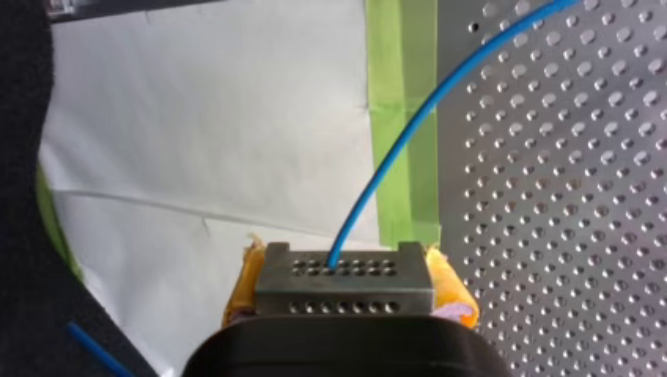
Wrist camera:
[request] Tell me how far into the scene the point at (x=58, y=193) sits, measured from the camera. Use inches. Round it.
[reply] 20
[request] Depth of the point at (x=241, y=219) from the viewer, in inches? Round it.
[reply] 18
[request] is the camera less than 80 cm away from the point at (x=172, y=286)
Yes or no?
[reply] Yes
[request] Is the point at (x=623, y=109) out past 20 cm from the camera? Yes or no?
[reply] Yes
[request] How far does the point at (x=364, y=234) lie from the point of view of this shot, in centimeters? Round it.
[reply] 41
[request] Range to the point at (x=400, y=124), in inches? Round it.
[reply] 14
